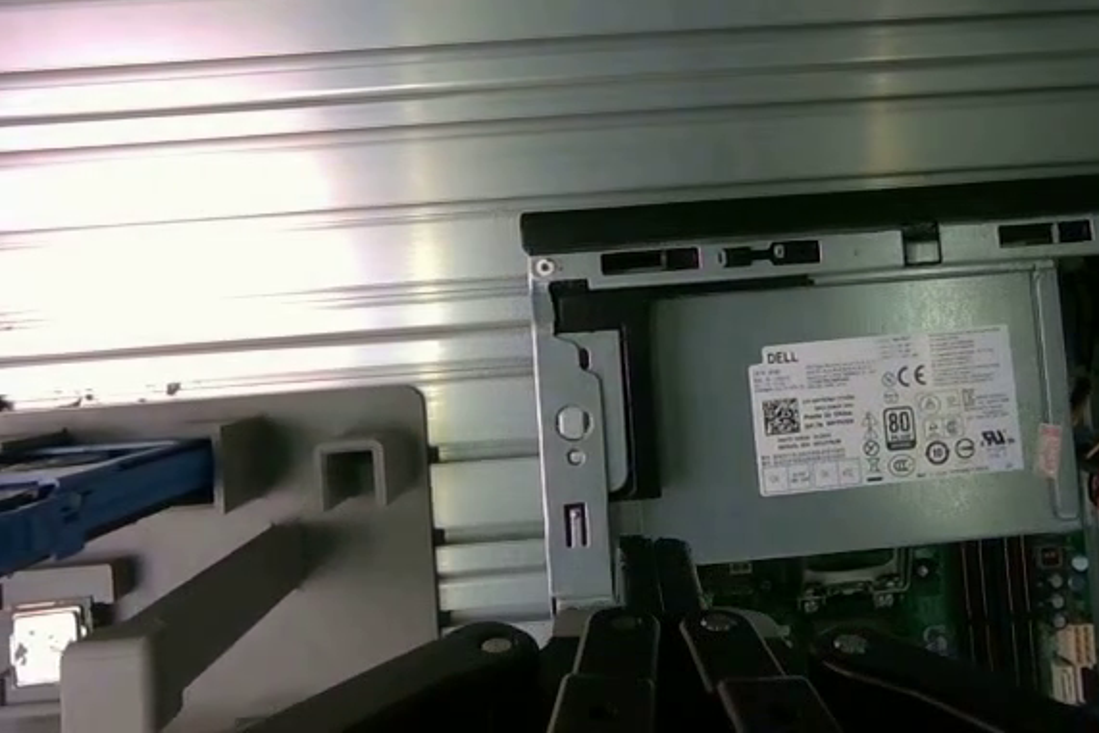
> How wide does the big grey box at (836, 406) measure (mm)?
That'd be about 76 millimetres.
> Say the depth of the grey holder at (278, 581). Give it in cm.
That's 33.4 centimetres.
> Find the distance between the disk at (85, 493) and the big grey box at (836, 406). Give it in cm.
Best guess: 24.0 centimetres.
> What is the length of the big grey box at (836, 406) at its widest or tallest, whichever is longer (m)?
My estimate is 0.119 metres.
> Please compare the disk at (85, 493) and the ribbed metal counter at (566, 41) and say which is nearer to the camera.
The nearer one is the disk.
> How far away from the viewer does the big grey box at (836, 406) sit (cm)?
21.7 centimetres.
